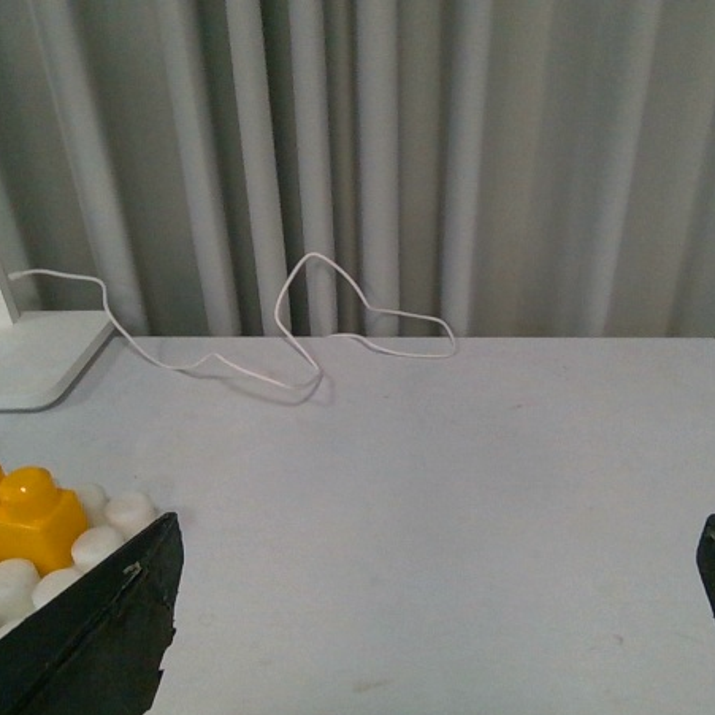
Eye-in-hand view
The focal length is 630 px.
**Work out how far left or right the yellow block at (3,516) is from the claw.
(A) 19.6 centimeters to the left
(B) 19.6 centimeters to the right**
A

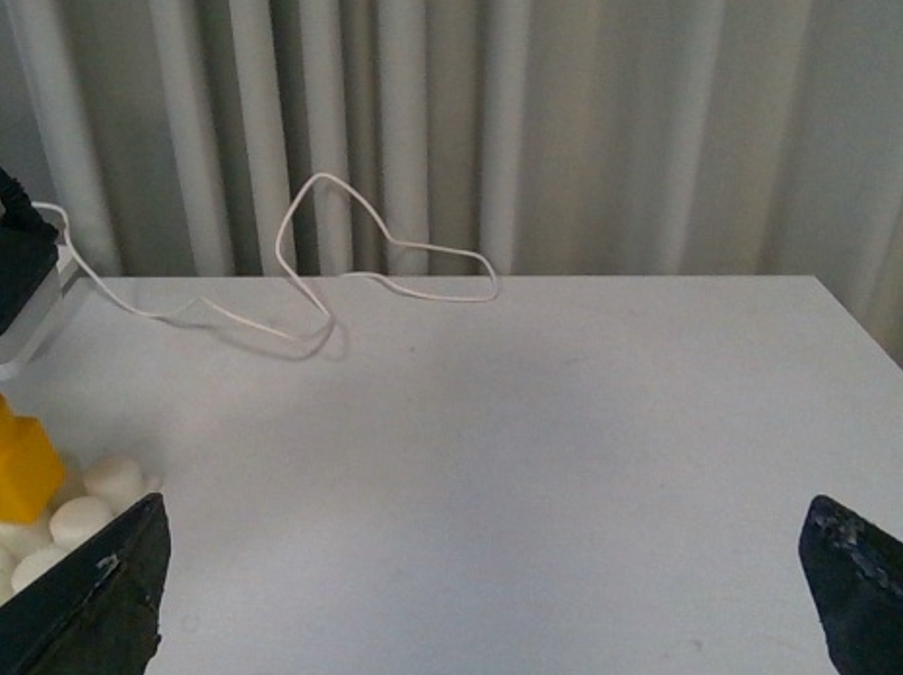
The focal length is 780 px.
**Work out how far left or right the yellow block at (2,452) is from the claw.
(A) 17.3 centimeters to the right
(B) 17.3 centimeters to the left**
B

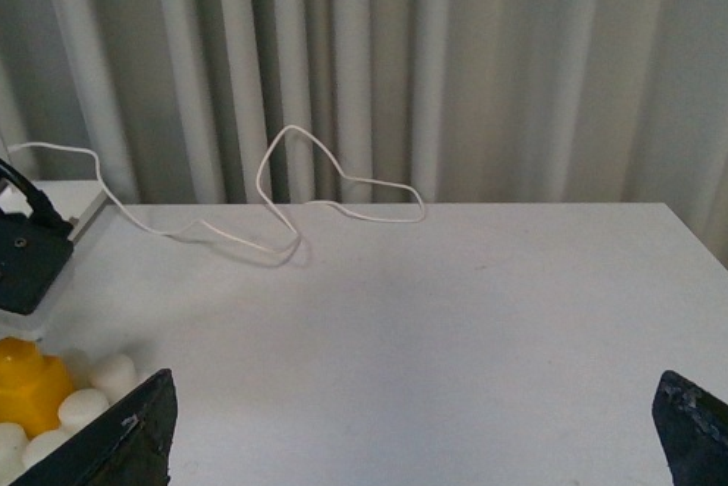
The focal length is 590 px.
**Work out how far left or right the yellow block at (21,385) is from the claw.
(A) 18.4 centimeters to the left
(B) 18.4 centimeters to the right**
A

